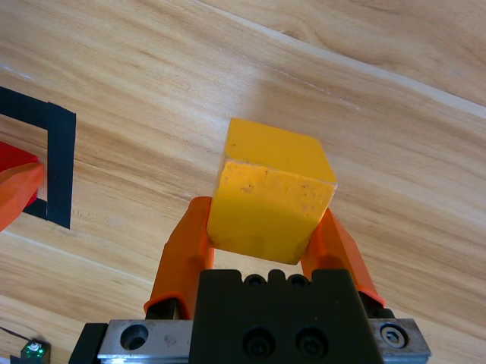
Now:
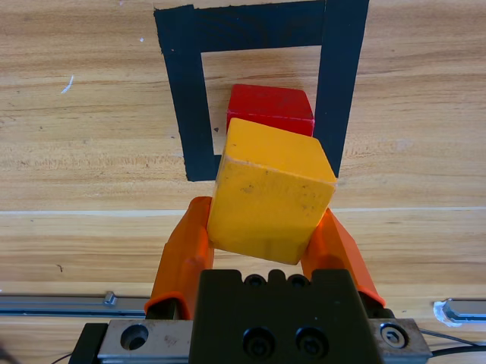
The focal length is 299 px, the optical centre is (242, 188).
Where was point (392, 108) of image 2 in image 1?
[102, 192]
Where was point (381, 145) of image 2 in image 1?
[98, 216]
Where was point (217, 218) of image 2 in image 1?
moved
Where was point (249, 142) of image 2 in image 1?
moved
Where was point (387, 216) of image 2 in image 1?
[112, 274]
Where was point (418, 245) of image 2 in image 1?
[141, 308]
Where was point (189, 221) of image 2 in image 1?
on the gripper
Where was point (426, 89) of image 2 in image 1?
[123, 188]
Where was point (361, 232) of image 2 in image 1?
[94, 281]
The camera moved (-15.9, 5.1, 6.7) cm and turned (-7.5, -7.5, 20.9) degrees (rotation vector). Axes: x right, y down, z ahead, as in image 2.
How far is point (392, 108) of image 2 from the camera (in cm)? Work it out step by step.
Same point in image 1: (102, 192)
Lens distortion: small
Corrected for the turn = (102, 192) rotated by (7.5, 7.5, -20.9) degrees = (150, 195)
Disparity in x = 150 − 392 = -242 px
Pixels from centre = 150 − 242 = -92 px
Depth = (focal length × move right − pixels from centre × move ahead) ÷ disparity = (299 × (-15.9) − (-92) × 6.7) ÷ (-242) = (-4754.1 − (-616.4)) ÷ (-242) = -4137.7 ÷ (-242) = 17.1 cm
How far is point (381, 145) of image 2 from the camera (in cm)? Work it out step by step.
Same point in image 1: (98, 216)
Lens distortion: small
Corrected for the turn = (98, 216) rotated by (7.5, 7.5, -20.9) degrees = (156, 217)
Disparity in x = 156 − 381 = -225 px
Pixels from centre = 156 − 242 = -86 px
Depth = (focal length × move right − pixels from centre × move ahead) ÷ disparity = (299 × (-15.9) − (-86) × 6.7) ÷ (-225) = (-4754.1 − (-576.2)) ÷ (-225) = -4177.9 ÷ (-225) = 18.6 cm
